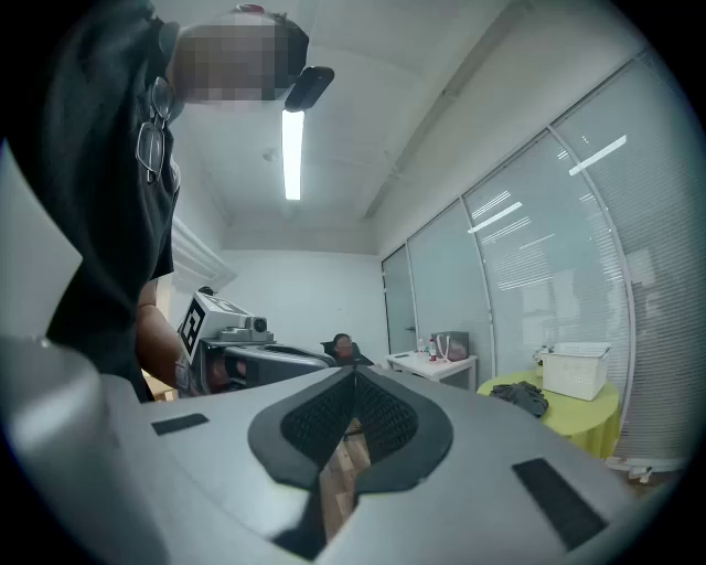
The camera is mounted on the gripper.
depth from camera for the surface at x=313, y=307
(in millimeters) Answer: about 2879 mm
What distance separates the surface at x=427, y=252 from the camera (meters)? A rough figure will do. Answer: about 2.06 m
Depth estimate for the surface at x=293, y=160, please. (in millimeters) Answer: about 1461 mm
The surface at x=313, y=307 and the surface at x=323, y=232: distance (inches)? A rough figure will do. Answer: about 59 in
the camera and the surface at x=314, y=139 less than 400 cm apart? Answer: yes
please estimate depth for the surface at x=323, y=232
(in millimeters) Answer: about 3253 mm
